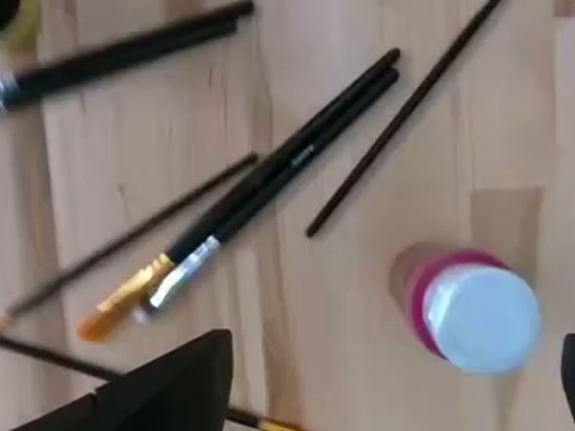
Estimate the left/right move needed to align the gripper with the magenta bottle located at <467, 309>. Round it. About 2 centimeters right, I think.
